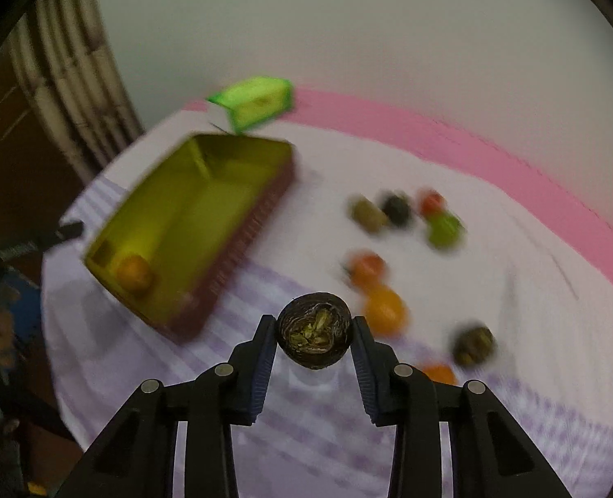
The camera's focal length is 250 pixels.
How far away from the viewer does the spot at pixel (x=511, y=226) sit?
approximately 24.1 centimetres
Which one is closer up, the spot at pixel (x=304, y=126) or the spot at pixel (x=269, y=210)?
the spot at pixel (x=269, y=210)
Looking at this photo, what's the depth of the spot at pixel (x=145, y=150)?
approximately 41.7 centimetres
